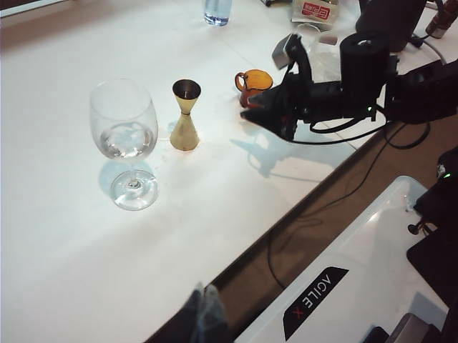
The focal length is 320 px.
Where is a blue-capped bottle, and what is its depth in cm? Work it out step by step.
Location: (217, 11)
Edges: (203, 13), (230, 13)
Apparent size = 230 - 203 = 27 px
Actual size: about 6.4 cm
Depth = focal length * actual size / apparent size = 320 * 6.4 / 27 = 75.9 cm
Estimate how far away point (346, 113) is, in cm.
47.2
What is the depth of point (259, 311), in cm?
127.0
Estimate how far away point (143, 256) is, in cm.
47.1
